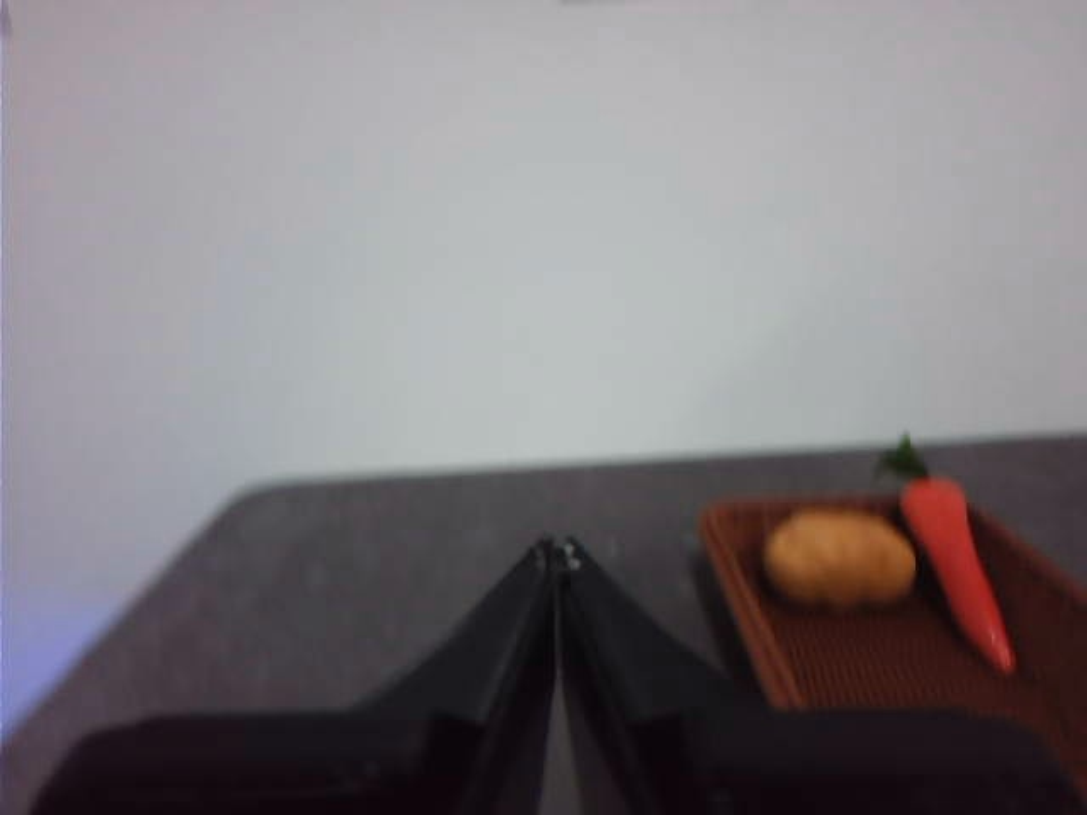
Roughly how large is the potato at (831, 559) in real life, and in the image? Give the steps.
Physical size ≈ 9.3 cm
Edge pixels: (763, 559), (914, 559)
Apparent size = 914 − 763 = 151 px
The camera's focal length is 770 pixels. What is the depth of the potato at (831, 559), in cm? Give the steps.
Depth = focal length × physical size ÷ apparent size = 770 × 9.3 ÷ 151 = 47.4 cm
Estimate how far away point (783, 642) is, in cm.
47.9
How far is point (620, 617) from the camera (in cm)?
10.0
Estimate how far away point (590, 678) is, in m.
0.092
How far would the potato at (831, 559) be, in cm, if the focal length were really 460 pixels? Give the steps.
Depth = focal length × physical size ÷ apparent size = 460 × 9.3 ÷ 151 = 28.3 cm
